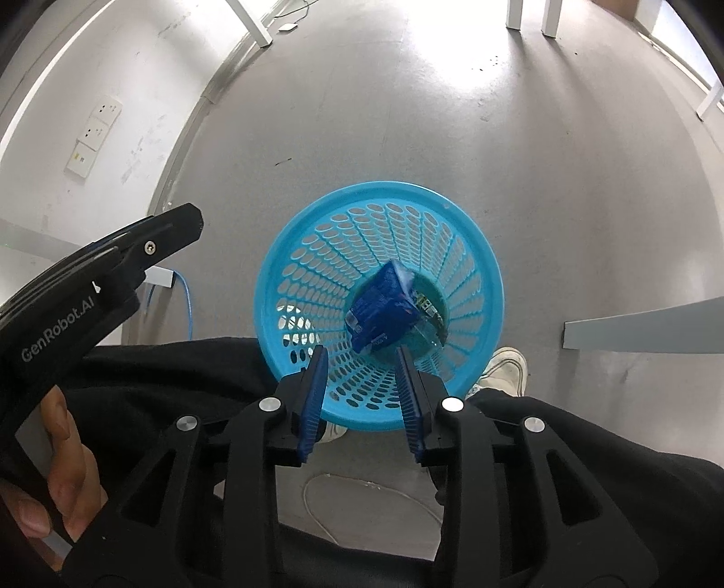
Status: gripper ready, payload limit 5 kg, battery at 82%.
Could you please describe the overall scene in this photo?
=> A light blue perforated basket stands on a smooth grey floor, with a dark blue package and some clear plastic inside it. A person in black trousers and pale shoes is positioned around the basket, and the black jaws of a gripper reach in from the bottom of the view. White walls, wall sockets and pale furniture legs are visible around the edges.
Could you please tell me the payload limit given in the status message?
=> 5 kg
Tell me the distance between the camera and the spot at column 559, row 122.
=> 478mm
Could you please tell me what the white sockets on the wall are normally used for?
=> They are normally used to supply electrical power to plugged-in devices.
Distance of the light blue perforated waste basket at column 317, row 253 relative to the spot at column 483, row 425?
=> 321mm
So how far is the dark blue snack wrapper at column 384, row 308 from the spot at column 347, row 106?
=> 544mm
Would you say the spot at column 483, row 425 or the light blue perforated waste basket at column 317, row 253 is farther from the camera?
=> the light blue perforated waste basket at column 317, row 253
